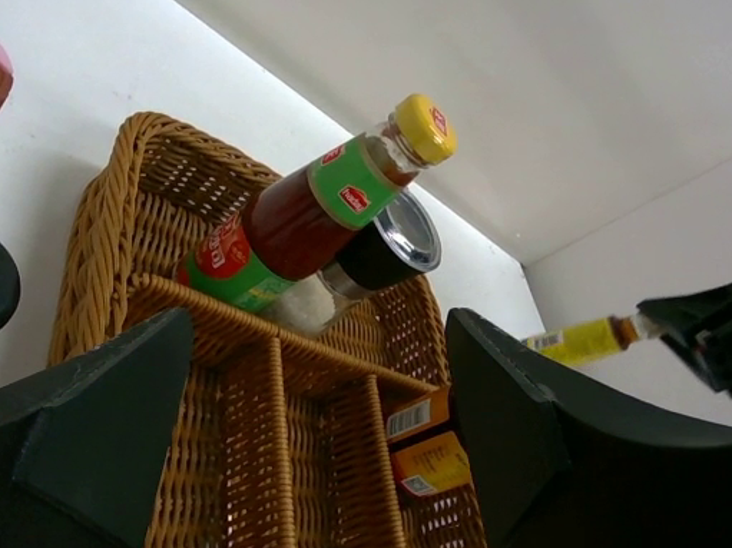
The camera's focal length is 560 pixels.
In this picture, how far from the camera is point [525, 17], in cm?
About 62.9 cm

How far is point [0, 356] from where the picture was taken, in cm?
About 24.7 cm

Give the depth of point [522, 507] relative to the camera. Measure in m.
About 0.094 m

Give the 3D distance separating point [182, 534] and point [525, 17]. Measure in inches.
About 24.1 in

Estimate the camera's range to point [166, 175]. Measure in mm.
About 349 mm

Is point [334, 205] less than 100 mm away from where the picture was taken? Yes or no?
No

